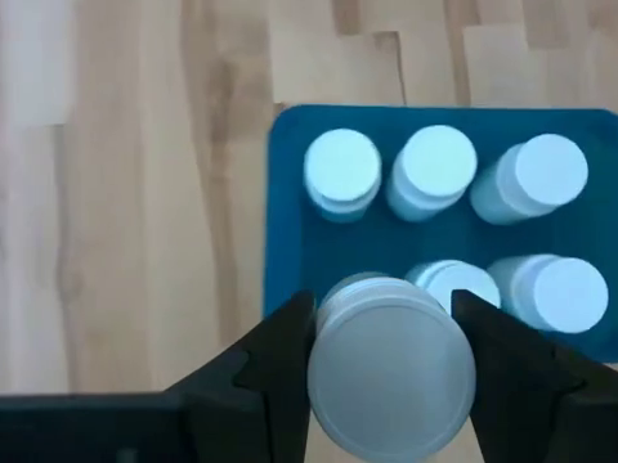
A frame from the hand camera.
> From the camera, how far is the spot at pixel (545,28)?
A: 27 cm
B: 15 cm
A
> what depth is the spot at pixel (421,390) at
A: 16 cm
B: 4 cm
C: 8 cm
D: 31 cm
C
> Distance of the spot at pixel (532,405) from the lens?
A: 6 cm
B: 3 cm
A
> Between the spot at pixel (532,405) and the spot at pixel (545,28), what's the distance?
A: 29 cm
B: 4 cm
C: 8 cm
D: 15 cm
A
> Guess how far the spot at pixel (444,322) is from the lens.
A: 2 cm
B: 8 cm
C: 4 cm
B
> Tell me the distance from the camera to the spot at pixel (332,268).
A: 85 cm
B: 27 cm
C: 48 cm
B
> Tell me if the spot at pixel (134,221) is beyond 49 cm from the camera.
A: No
B: Yes
A
